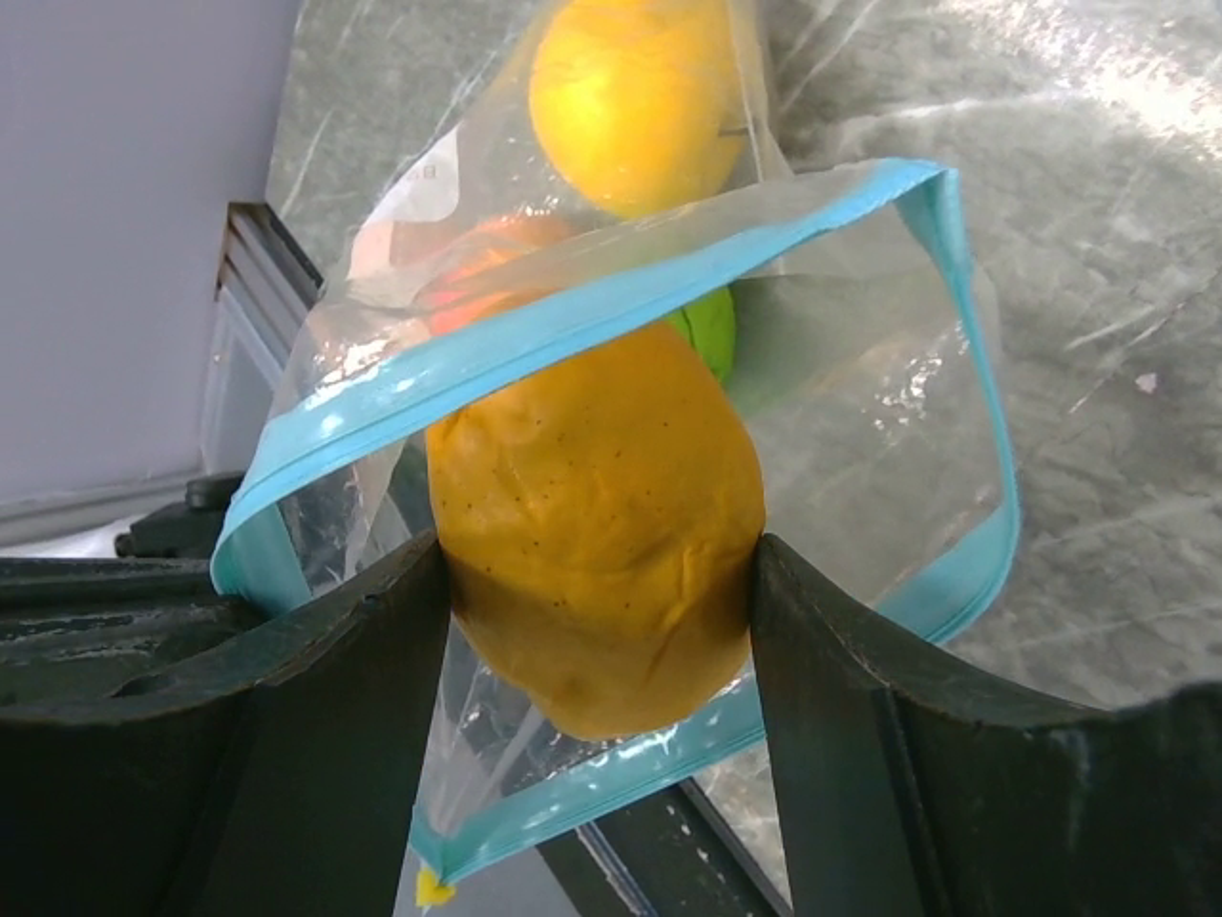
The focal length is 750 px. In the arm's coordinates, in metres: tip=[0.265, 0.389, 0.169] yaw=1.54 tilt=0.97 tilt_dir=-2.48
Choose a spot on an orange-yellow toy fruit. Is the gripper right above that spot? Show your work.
Orange-yellow toy fruit: pixel (596, 537)
Spot straight below the gripper: (599, 547)
Offset right in the picture ≈ 0.019 m
Offset up in the picture ≈ 0.010 m
Picture right, in the arm's axes = (cos(yaw), sin(yaw)) = (cos(1.54), sin(1.54)) = (0.031, 1.000)
Picture up, in the arm's axes = (-sin(yaw), cos(yaw)) = (-1.000, 0.031)
Move = offset right × picture right + offset up × picture up = 0.019 × (0.031, 1.000) + 0.010 × (-1.000, 0.031) = (-0.009, 0.019) m
Target = tip + move = (0.265, 0.389) + (-0.009, 0.019) = (0.256, 0.408) m
Length of the move = √((-0.009)² + 0.019²) = 0.021 m
Lined up (within 0.02 m)? 0.021 ≥ 0.02, so no
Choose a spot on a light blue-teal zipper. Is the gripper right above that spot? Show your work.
Light blue-teal zipper: pixel (575, 316)
Spot straight below the gripper: (599, 547)
Offset right in the picture ≈ 0.020 m (as if seen from straight overhead; perspective puts the point's pixel left of the landing spot)
Offset up in the picture ≈ 0.045 m
Picture right, in the arm's axes = (cos(yaw), sin(yaw)) = (cos(1.54), sin(1.54)) = (0.031, 1.000)
Picture up, in the arm's axes = (-sin(yaw), cos(yaw)) = (-1.000, 0.031)
Move = offset right × picture right + offset up × picture up = 0.020 × (0.031, 1.000) + 0.045 × (-1.000, 0.031) = (-0.044, 0.021) m
Target = tip + move = (0.265, 0.389) + (-0.044, 0.021) = (0.221, 0.410) m
Length of the move = √((-0.044)² + 0.021²) = 0.049 m
Lined up (within 0.02 m)? 0.049 ≥ 0.02, so no
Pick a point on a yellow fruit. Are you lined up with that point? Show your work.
Yellow fruit: pixel (631, 98)
Spot straight below the gripper: (599, 547)
Offset right in the picture ≈ -0.075 m (as if seen from straight overhead; perspective puts the point's pixel right of the landing spot)
Offset up in the picture ≈ 0.114 m
Picture right, in the arm's axes = (cos(yaw), sin(yaw)) = (cos(1.54), sin(1.54)) = (0.031, 1.000)
Picture up, in the arm's axes = (-sin(yaw), cos(yaw)) = (-1.000, 0.031)
Move = offset right × picture right + offset up × picture up = -0.075 × (0.031, 1.000) + 0.114 × (-1.000, 0.031) = (-0.116, -0.071) m
Target = tip + move = (0.265, 0.389) + (-0.116, -0.071) = (0.149, 0.318) m
Length of the move = √((-0.116)² + (-0.071)²) = 0.136 m
Lined up (within 0.02 m)? 0.136 ≥ 0.02, so no
